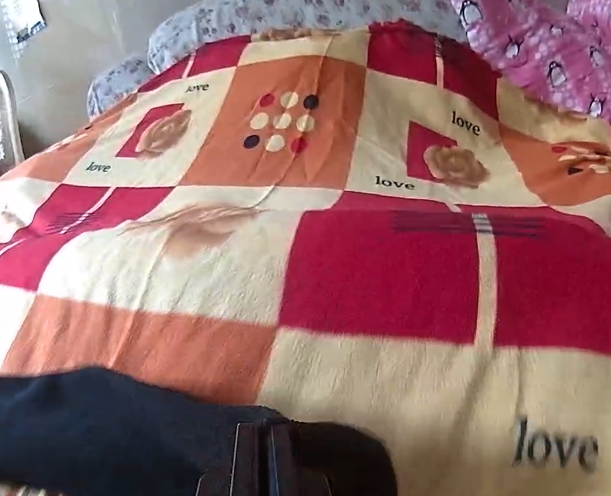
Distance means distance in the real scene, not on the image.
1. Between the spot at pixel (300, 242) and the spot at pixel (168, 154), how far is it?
47.8 cm
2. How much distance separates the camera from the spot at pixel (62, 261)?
34.4 cm
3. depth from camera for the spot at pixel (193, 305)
27.9 cm
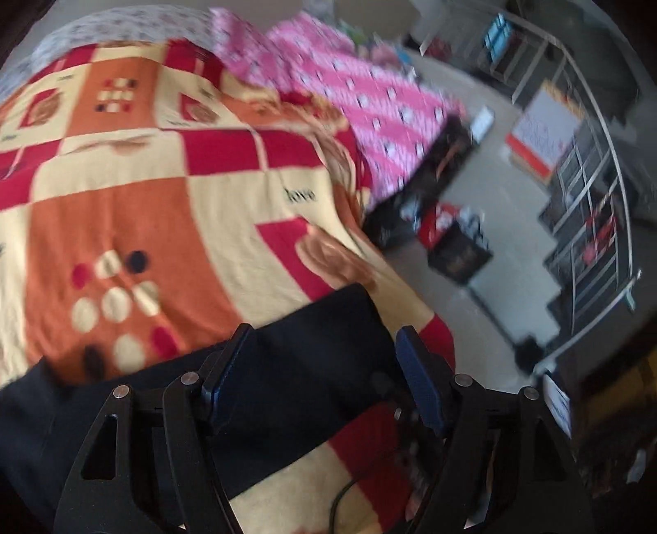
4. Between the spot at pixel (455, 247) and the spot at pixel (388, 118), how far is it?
94.7 cm
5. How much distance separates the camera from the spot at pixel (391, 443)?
20.3 cm
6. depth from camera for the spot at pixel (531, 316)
130.4 cm
